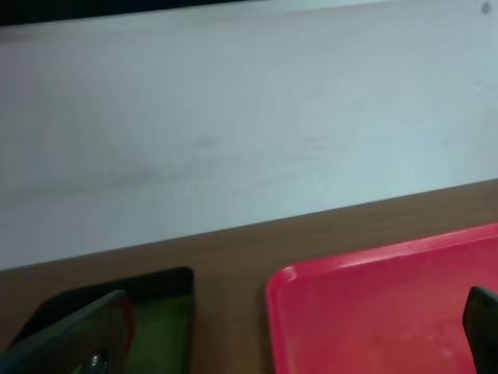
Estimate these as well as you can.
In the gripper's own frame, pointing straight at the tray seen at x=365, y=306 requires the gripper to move down.
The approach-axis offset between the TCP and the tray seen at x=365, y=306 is 8.9 inches.
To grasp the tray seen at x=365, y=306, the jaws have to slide right.
